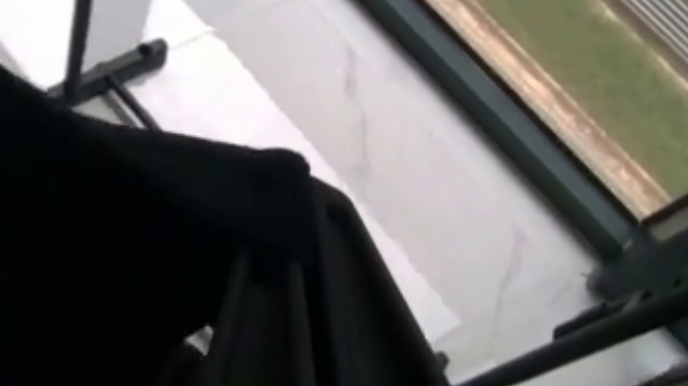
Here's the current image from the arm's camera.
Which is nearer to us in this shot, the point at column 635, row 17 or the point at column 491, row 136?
The point at column 635, row 17

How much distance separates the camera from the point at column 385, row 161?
1.28 m

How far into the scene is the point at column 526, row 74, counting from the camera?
1.38 m

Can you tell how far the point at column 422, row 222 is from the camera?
1.24 m

